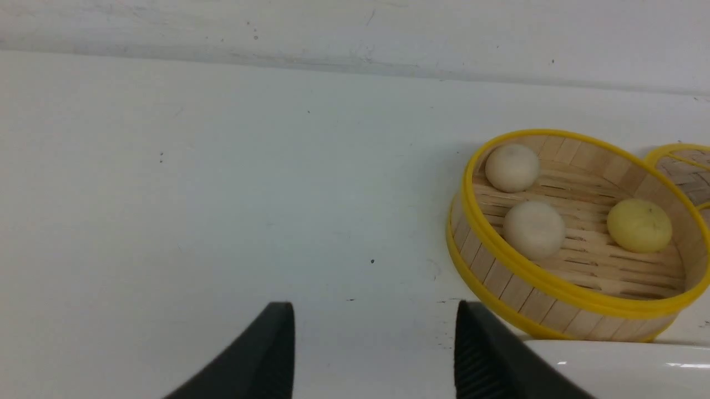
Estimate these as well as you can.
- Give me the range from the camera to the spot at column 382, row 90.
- I'd say 68.8 centimeters.
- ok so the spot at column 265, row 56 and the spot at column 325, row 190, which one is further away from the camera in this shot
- The spot at column 265, row 56 sits farther back.
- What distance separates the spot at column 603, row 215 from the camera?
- 51.2 centimeters or so.
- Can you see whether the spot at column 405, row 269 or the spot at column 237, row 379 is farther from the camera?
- That's the spot at column 405, row 269.
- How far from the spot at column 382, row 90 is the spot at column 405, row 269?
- About 31.5 centimeters.
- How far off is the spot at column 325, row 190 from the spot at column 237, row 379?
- They're about 44.3 centimeters apart.
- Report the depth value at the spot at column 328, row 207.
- The spot at column 328, row 207 sits about 50.6 centimeters away.
